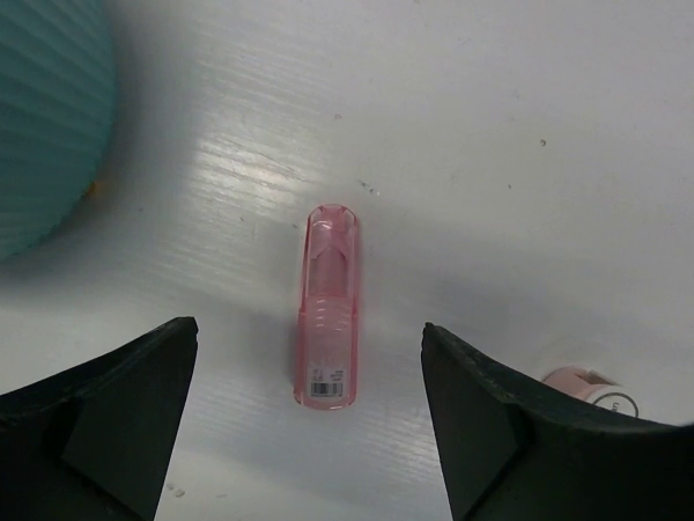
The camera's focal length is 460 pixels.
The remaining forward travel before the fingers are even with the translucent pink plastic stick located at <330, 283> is 1.5 in.
